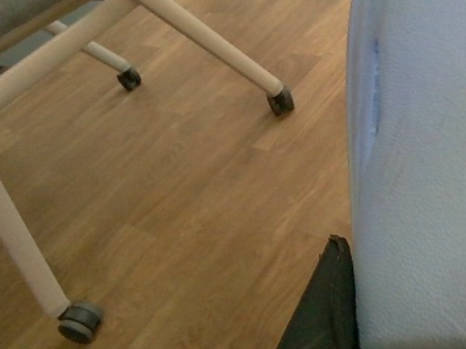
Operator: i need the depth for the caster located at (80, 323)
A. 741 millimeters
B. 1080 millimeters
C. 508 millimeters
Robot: A.
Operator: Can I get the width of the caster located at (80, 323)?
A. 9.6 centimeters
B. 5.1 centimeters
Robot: B.
